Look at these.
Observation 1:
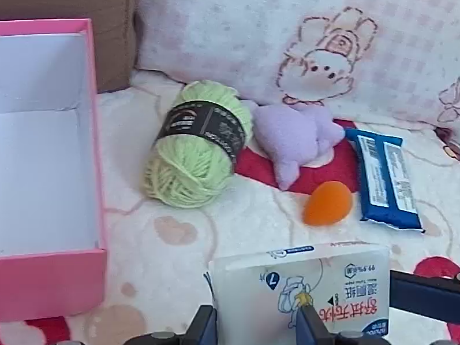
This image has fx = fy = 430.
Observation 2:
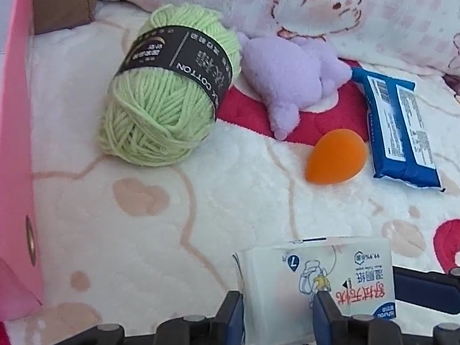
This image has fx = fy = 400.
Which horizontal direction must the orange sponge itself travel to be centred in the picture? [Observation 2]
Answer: left
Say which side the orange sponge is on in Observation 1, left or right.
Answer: right
